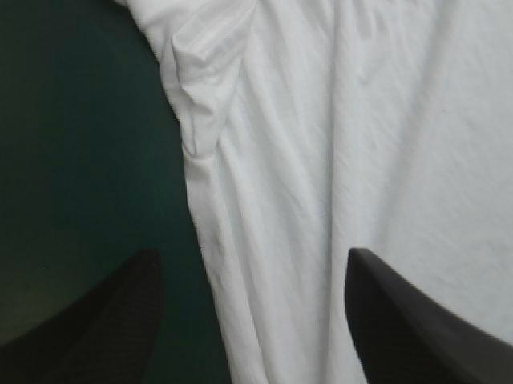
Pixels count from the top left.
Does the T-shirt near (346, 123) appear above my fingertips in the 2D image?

Yes.

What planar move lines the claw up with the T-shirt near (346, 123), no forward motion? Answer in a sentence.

Move 2.3 in to the right and 0.5 in up to align with the T-shirt near (346, 123).

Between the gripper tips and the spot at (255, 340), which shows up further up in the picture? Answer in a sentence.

The gripper tips are further up in the picture.

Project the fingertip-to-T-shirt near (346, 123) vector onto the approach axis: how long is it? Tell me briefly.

I'd say 5.7 in.

